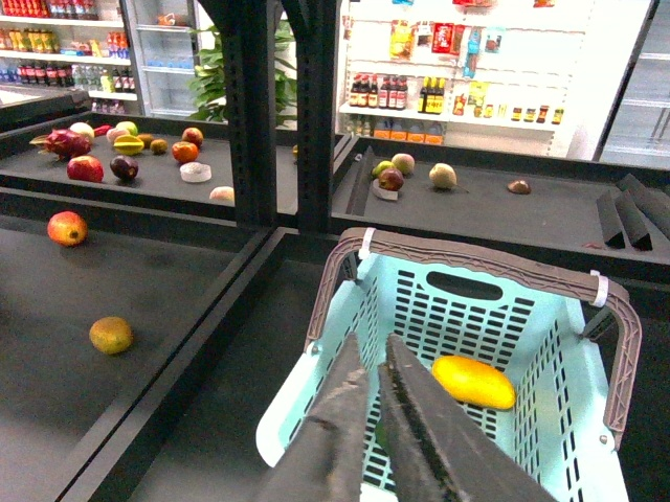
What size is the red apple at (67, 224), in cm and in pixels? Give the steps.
True span ≈ 8.3 cm
Edges: (67, 211), (67, 246)
Span in the image = 246 - 211 = 35 px
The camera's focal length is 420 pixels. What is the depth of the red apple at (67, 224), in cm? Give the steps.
Depth = focal length · true span / span in the image = 420 · 8.3 / 35 = 99.6 cm
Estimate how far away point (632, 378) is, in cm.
35.3
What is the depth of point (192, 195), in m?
1.274
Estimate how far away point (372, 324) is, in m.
0.634
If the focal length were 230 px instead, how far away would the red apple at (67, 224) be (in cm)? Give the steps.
Depth = focal length · true span / span in the image = 230 · 8.3 / 35 = 54.5 cm
